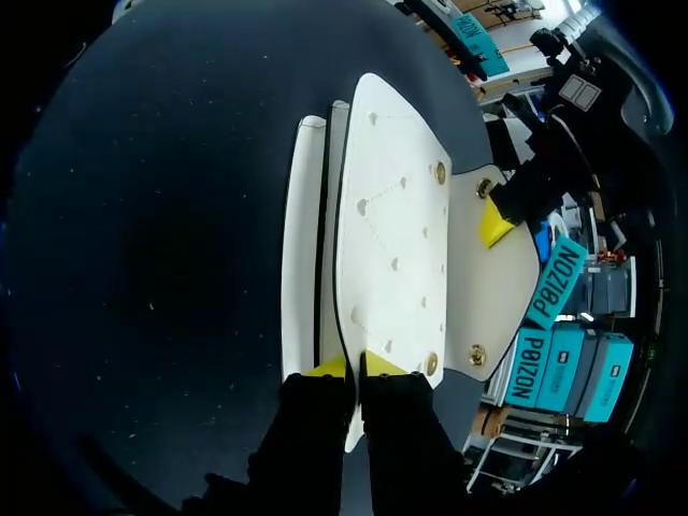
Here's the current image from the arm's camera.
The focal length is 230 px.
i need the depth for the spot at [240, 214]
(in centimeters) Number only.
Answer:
11.1
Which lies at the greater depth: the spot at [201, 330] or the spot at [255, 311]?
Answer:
spot at [255, 311]
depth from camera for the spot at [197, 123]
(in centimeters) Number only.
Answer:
8.7
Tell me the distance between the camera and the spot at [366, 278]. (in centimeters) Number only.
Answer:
10.7
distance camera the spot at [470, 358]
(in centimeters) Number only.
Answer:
16.4
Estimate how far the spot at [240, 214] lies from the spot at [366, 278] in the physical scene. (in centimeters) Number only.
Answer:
7.6
